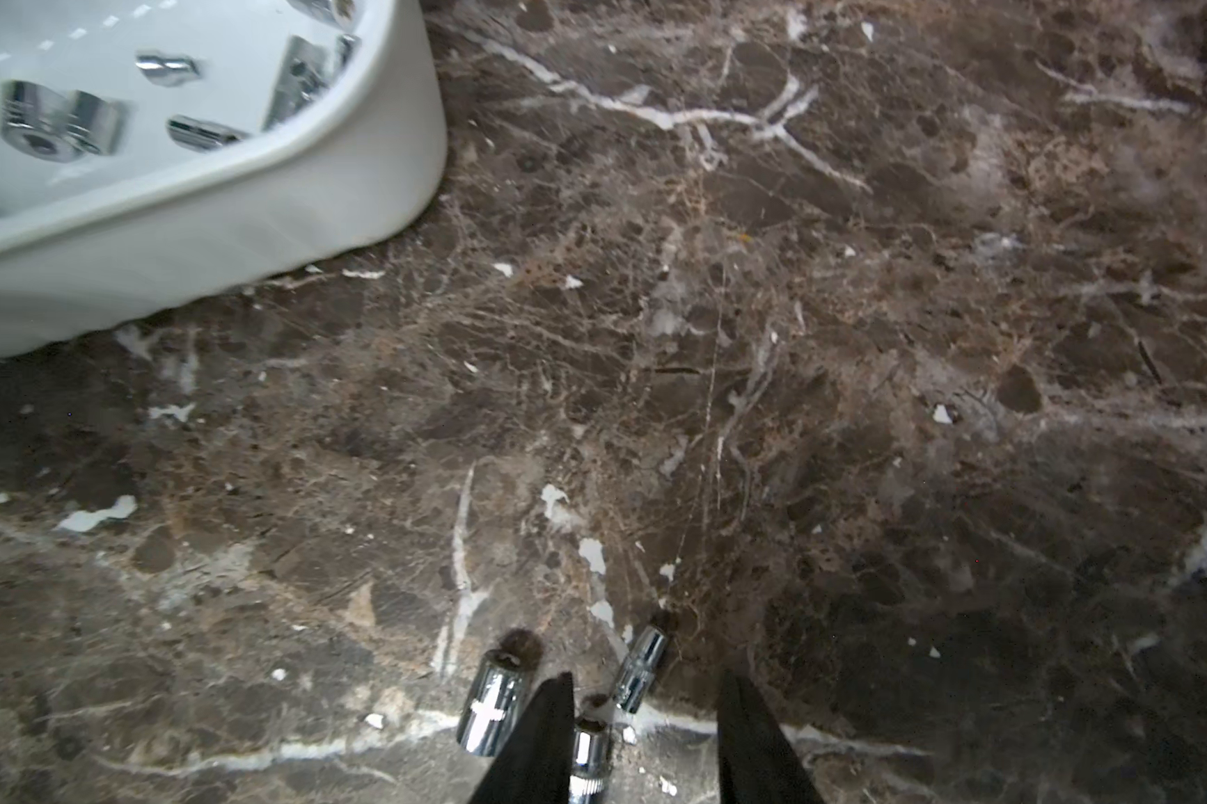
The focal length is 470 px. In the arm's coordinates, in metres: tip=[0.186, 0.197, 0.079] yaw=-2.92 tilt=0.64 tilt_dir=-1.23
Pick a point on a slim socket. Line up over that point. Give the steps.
Slim socket: at (640, 669)
Where the gripper would land: (660, 616)
Offset right in the picture: about -0.006 m
Offset up in the picture: about -0.014 m
Picture right, in the arm's axes = (cos(yaw), sin(yaw)) = (cos(-2.92), sin(-2.92)) = (-0.976, -0.220)
Picture up, in the arm's axes = (-sin(yaw), cos(yaw)) = (0.220, -0.976)
Move = offset right * picture right + offset up * picture up = -0.006 * (-0.976, -0.220) + (-0.014) * (0.220, -0.976) = (0.003, 0.015) m
Target = tip + move = (0.186, 0.197) + (0.003, 0.015) = (0.189, 0.212) m
Distance to move = sqrt(0.003^2 + 0.015^2) = 0.015 m
Already lined up (within 0.02 m)? 0.015 < 0.02, so yes
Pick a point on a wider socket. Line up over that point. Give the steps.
Wider socket: at (494, 700)
Where the gripper would land: (660, 616)
Offset right in the picture: about -0.052 m
Offset up in the picture: about -0.022 m
Picture right, in the arm's axes = (cos(yaw), sin(yaw)) = (cos(-2.92), sin(-2.92)) = (-0.976, -0.220)
Picture up, in the arm's axes = (-sin(yaw), cos(yaw)) = (0.220, -0.976)
Move = offset right * picture right + offset up * picture up = -0.052 * (-0.976, -0.220) + (-0.022) * (0.220, -0.976) = (0.046, 0.033) m
Target = tip + move = (0.186, 0.197) + (0.046, 0.033) = (0.232, 0.230) m
Distance to move = sqrt(0.046^2 + 0.033^2) = 0.057 m
Already lined up (within 0.02 m)? 0.057 >= 0.02, so no
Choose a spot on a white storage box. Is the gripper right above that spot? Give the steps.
White storage box: at (268, 210)
Where the gripper would land: (660, 616)
Offset right in the picture: about -0.123 m
Offset up in the picture: about 0.122 m
Picture right, in the arm's axes = (cos(yaw), sin(yaw)) = (cos(-2.92), sin(-2.92)) = (-0.976, -0.220)
Picture up, in the arm's axes = (-sin(yaw), cos(yaw)) = (0.220, -0.976)
Move = offset right * picture right + offset up * picture up = -0.123 * (-0.976, -0.220) + 0.122 * (0.220, -0.976) = (0.147, -0.092) m
Target = tip + move = (0.186, 0.197) + (0.147, -0.092) = (0.333, 0.105) m
Distance to move = sqrt(0.147^2 + (-0.092)^2) = 0.173 m
Lined up (within 0.02 m)? 0.173 >= 0.02, so no
